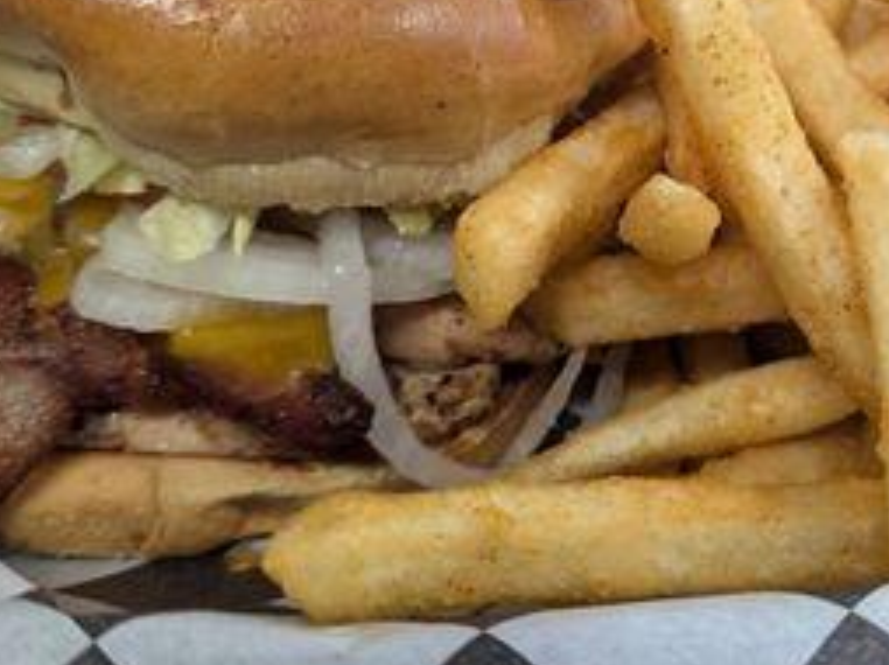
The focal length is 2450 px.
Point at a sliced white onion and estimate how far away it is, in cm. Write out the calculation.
Pixel: (285, 267)
Endpoints: (99, 253), (453, 274)
Span in pixels = √((453 − 99)² + (274 − 253)²) = 355 px
True span ≈ 5.5 cm
Distance = focal length × true span ÷ span in pixels = 2450 × 5.5 ÷ 355 = 38.0 cm
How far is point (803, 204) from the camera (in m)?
0.366
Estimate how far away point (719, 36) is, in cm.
37.3
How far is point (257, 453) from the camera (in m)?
0.391
